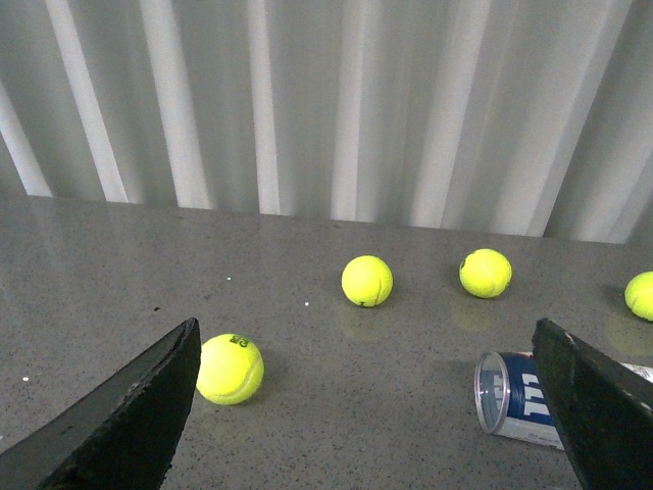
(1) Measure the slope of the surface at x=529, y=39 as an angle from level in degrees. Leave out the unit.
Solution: 84
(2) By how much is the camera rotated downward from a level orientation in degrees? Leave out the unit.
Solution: 30
